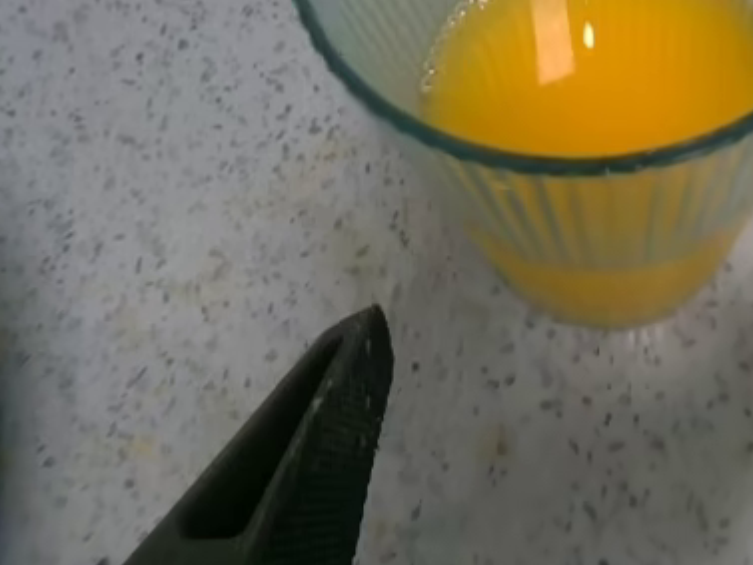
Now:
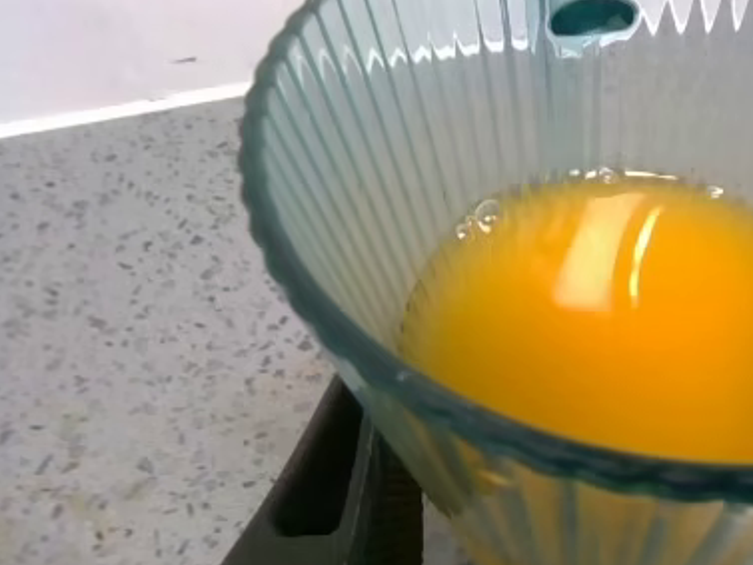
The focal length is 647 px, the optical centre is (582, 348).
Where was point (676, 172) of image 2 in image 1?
out of view
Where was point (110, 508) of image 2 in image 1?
[204, 289]
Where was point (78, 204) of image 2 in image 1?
[58, 25]
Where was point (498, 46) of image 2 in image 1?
out of view
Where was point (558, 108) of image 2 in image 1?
out of view
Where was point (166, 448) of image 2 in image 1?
[228, 236]
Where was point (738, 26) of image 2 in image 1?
out of view
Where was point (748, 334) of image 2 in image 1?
[687, 46]
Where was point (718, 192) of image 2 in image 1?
out of view
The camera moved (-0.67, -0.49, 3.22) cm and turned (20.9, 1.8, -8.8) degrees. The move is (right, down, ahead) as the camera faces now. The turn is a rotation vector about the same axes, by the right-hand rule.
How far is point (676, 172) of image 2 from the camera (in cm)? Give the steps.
Match in image 1: out of view, so can't triangulate
Depth by eye ≈ 13.2 cm
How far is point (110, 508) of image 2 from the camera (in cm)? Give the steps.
Match in image 1: (204, 289)
Lens distortion: small
Without the rotation = (204, 289) rotated by (-20.9, -1.8, 8.8) degrees = (165, 467)
Parallax in x = 165 - 110 = 55 px
Pixels from centre = 165 - 582 = -417 px
Depth = (focal length × move right - pixels from centre × move ahead) / parallax = (647 × (-0.67) - (-417) × 3.22) / 55 = (-433.49 - (-1342.74)) / 55 = 909.25 / 55 = 16.5 cm
